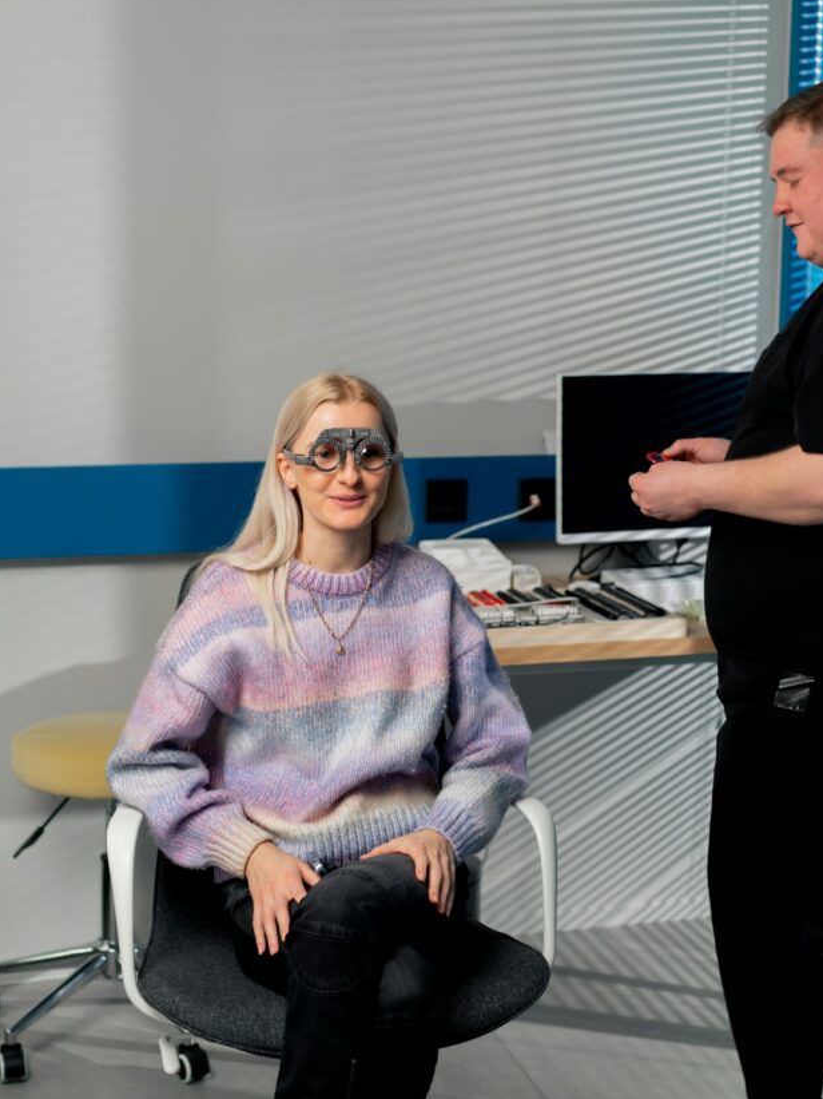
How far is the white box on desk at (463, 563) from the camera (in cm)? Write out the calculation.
Edge pixels: (420, 551), (501, 552)
Actual span ≈ 16.7 cm
Span in pixels = √((501 - 420)² + (552 - 551)²) = 81 px
Focal length ≈ 1620 px
Depth = focal length × actual span / span in pixels = 1620 × 16.7 / 81 = 334.0 cm
